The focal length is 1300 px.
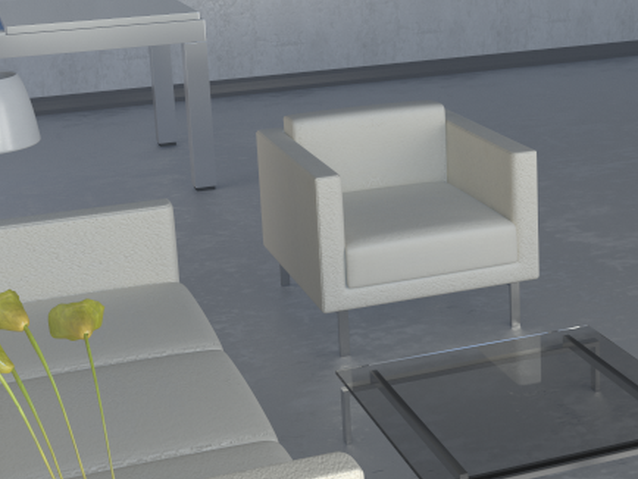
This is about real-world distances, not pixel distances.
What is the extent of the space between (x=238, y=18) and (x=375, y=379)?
5.41 m

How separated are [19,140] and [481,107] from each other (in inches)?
168

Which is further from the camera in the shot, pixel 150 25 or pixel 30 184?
pixel 30 184

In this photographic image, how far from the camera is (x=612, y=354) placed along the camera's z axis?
3564 millimetres

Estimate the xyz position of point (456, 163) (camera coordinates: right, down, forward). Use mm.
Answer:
(494, -271, 4665)

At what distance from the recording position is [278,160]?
444 centimetres

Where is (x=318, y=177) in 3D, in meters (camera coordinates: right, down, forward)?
(0.00, -0.19, 4.02)

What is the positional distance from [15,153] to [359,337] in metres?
3.59

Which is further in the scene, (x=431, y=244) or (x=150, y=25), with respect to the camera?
(x=150, y=25)

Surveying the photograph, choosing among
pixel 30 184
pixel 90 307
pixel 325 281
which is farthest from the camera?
pixel 30 184

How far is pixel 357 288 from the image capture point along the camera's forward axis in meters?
4.14

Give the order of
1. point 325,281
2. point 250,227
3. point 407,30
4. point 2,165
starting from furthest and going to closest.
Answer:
1. point 407,30
2. point 2,165
3. point 250,227
4. point 325,281

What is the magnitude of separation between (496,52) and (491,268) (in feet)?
16.8

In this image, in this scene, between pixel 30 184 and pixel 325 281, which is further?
pixel 30 184

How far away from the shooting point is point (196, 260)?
5.27 m

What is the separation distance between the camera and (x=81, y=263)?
12.4 feet

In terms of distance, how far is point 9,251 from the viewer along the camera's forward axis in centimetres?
372

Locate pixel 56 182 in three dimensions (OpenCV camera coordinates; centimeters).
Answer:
(-129, -29, 665)

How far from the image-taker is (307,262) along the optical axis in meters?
4.23

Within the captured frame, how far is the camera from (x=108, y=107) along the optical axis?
27.8 ft

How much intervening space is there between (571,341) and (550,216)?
6.32 ft

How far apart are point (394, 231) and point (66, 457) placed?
1628 millimetres

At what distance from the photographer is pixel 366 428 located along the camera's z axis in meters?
3.69
